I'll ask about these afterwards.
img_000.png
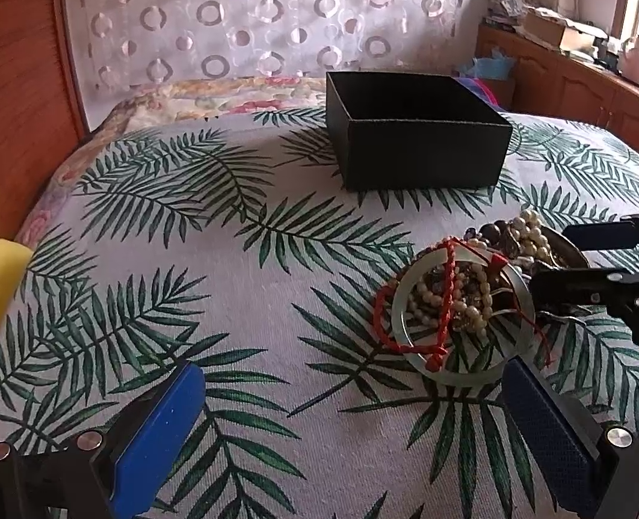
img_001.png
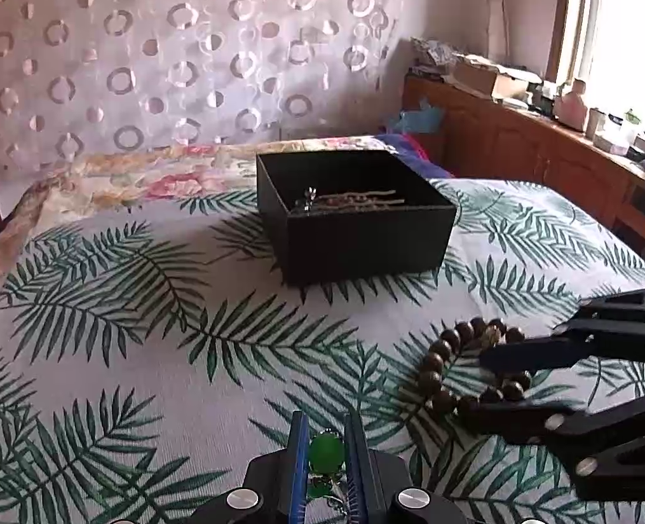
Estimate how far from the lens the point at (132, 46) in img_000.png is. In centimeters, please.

164.1 centimeters.

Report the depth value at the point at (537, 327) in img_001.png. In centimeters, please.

25.6 centimeters.

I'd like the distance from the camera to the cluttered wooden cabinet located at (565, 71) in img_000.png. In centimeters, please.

127.4 centimeters.

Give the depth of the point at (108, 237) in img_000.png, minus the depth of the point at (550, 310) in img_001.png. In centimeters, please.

-3.9 centimeters.

